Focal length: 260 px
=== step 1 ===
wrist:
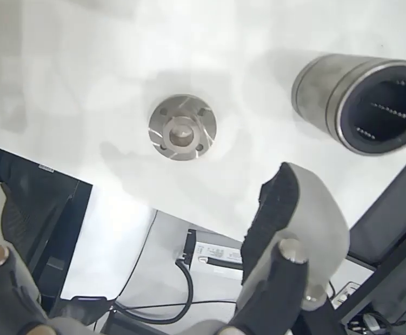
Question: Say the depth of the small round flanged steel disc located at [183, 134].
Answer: 21.4cm

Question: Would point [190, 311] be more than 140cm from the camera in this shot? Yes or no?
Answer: No

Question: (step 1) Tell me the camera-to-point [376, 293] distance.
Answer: 54.7cm

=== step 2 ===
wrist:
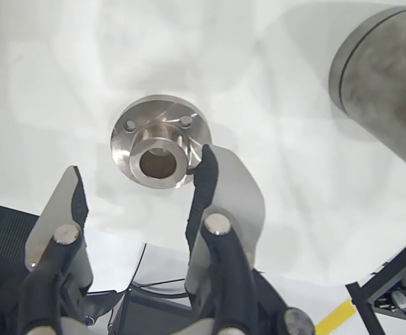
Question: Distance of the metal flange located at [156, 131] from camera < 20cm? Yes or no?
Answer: Yes

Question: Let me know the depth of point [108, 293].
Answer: 61.9cm

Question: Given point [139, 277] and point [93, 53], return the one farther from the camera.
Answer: Point [139, 277]

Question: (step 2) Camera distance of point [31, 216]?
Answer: 53.5cm

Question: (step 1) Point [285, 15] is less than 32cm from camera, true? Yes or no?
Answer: Yes

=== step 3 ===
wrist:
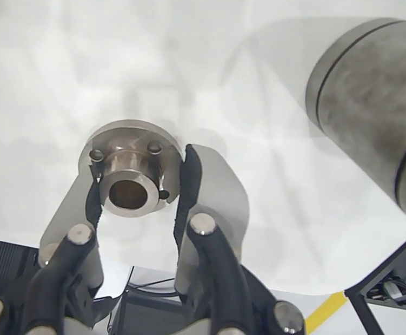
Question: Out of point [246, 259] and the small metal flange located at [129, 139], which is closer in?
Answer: The small metal flange located at [129, 139]

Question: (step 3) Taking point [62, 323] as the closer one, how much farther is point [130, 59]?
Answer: 4.6cm

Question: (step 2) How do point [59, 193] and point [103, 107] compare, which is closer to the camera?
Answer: Point [59, 193]

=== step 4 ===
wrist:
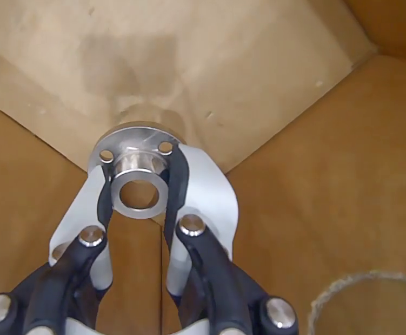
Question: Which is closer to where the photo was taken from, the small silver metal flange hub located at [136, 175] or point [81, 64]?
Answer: The small silver metal flange hub located at [136, 175]

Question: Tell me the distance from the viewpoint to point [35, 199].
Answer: 15.4cm

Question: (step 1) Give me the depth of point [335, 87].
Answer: 15.5cm

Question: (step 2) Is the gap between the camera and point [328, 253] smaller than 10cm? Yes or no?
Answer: No

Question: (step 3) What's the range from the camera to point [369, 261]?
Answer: 19.6cm

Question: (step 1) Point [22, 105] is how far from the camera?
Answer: 20.8cm

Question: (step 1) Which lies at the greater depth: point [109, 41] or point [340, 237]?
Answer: Point [109, 41]

